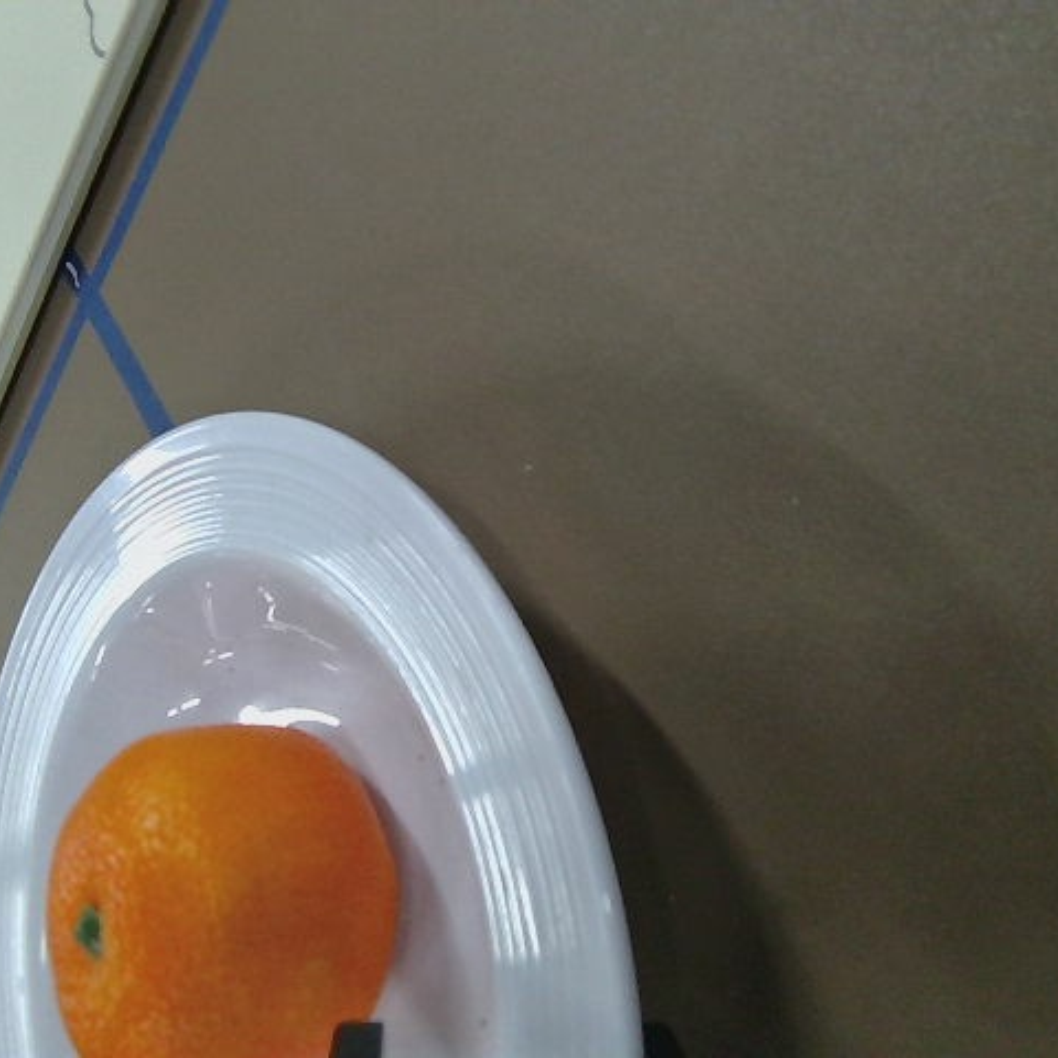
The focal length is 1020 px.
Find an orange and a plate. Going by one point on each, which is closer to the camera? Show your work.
Orange: pixel (223, 909), depth ≈ 16.5 cm
Plate: pixel (252, 574), depth ≈ 20.6 cm
Compare the depths: 16.5 < 20.6
Closer: orange
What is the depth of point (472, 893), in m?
0.17
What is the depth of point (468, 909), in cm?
17.4
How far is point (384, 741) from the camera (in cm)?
19.1
